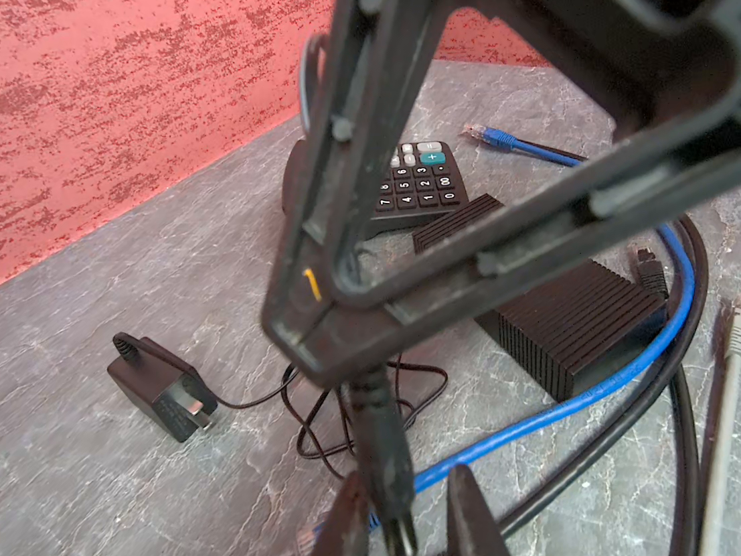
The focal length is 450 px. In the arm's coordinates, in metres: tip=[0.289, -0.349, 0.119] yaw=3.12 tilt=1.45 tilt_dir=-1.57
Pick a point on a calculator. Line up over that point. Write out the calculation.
Calculator: at (420, 181)
Spot straight below the gripper: (404, 495)
Error right in the picture ~ -0.001 m
Error up in the picture ~ 0.282 m
Picture right, in the arm's axes = (cos(yaw), sin(yaw)) = (cos(3.12), sin(3.12)) = (-1.000, 0.022)
Picture up, in the arm's axes = (-sin(yaw), cos(yaw)) = (-0.022, -1.000)
Move = error right * picture right + error up * picture up = -0.001 * (-1.000, 0.022) + 0.282 * (-0.022, -1.000) = (-0.005, -0.282) m
New position = tip + move = (0.289, -0.349) + (-0.005, -0.282) = (0.284, -0.631) m
Distance to move = sqrt((-0.005)**2 + (-0.282)**2) = 0.282 m
Lined up before moving (within 0.02 m)? 0.282 >= 0.02, so no
